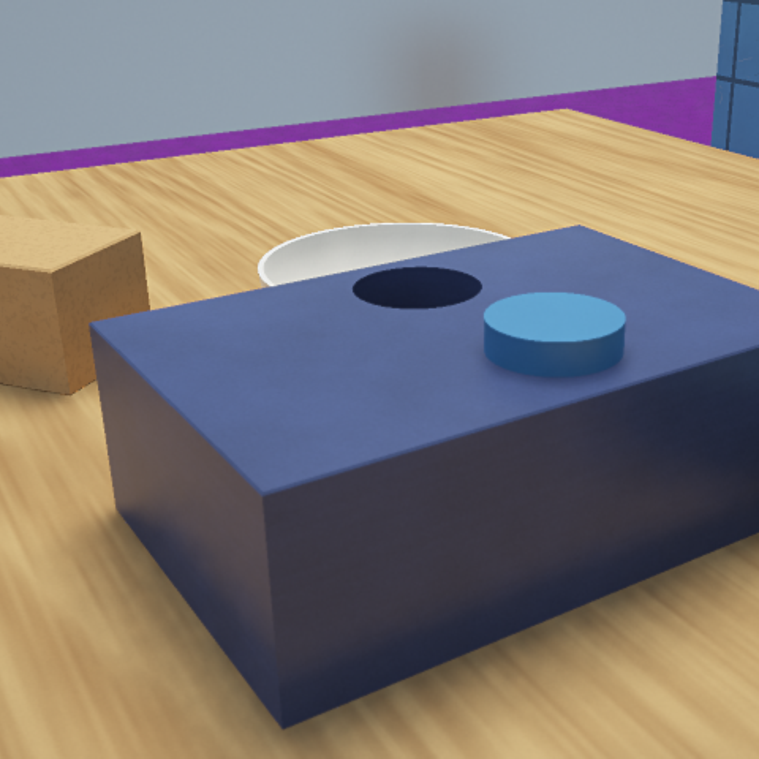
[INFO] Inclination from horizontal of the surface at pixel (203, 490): 90°
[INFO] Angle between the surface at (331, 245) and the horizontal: 76°
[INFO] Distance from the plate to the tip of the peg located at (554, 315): 8 millimeters
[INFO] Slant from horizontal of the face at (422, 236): 78°
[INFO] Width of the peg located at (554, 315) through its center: 32 millimeters
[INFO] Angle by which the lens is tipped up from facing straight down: 66°
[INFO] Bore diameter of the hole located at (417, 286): 34 millimeters
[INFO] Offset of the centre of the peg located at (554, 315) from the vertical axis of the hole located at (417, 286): 55 millimeters
